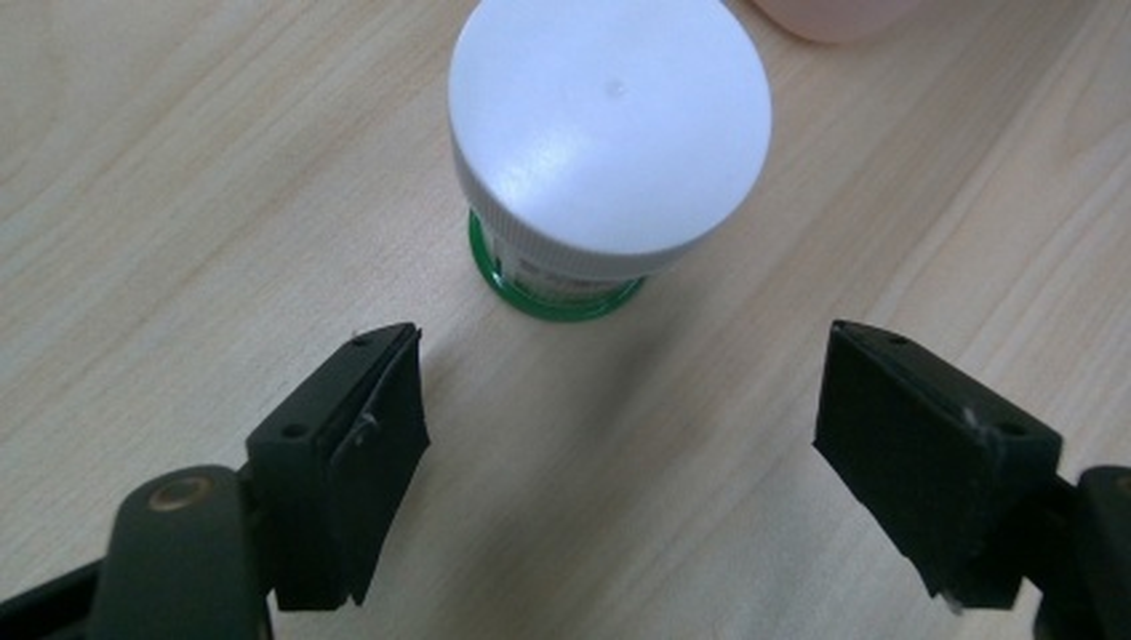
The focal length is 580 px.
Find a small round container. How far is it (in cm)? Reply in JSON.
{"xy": [609, 92], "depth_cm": 7.1}
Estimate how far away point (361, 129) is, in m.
0.121
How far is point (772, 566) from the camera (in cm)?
12.1
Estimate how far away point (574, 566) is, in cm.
11.5
